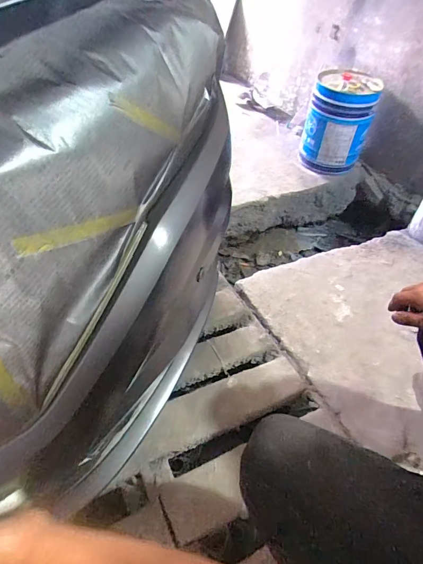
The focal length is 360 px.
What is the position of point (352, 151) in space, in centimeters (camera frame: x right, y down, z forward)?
(63.9, -59.1, 161.5)

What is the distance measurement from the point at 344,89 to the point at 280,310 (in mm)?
1028

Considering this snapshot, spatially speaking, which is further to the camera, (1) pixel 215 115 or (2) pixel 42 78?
(1) pixel 215 115

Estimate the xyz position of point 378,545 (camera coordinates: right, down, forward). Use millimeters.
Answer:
(187, 296, 401)

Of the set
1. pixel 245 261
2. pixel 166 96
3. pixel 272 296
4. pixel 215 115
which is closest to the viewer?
pixel 166 96

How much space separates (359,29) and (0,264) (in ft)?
6.32

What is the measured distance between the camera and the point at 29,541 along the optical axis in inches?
12.69

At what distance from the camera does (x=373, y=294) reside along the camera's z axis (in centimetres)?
111.3

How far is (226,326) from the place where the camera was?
1.03 metres

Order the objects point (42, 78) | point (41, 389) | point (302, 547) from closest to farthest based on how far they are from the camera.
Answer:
1. point (42, 78)
2. point (41, 389)
3. point (302, 547)

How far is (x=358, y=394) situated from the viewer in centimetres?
87.0

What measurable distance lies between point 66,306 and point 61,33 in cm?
24.4

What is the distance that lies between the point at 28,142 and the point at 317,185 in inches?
60.93

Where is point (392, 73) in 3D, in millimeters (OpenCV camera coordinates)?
(759, -875, 1498)

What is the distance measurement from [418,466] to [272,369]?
0.36m

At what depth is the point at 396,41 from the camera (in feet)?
4.80

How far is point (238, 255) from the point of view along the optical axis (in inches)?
62.25

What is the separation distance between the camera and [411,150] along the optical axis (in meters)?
1.53

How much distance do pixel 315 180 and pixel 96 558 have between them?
164.6 cm

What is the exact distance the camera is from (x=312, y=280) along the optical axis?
3.780 ft

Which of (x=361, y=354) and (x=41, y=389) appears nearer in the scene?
(x=41, y=389)

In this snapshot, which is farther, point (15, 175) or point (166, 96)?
point (166, 96)

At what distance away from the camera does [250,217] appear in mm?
1533
